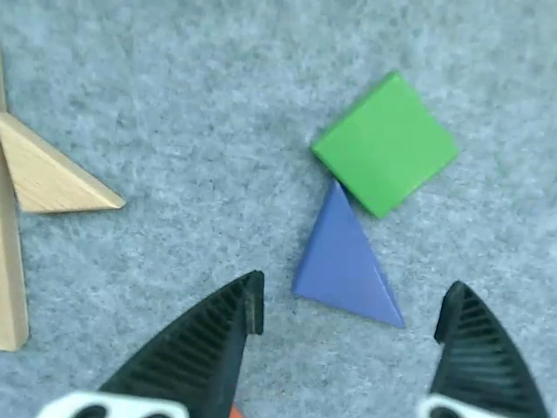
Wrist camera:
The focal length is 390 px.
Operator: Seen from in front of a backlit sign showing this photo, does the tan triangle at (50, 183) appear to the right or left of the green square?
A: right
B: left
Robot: B
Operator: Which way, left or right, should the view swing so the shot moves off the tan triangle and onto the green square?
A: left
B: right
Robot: B
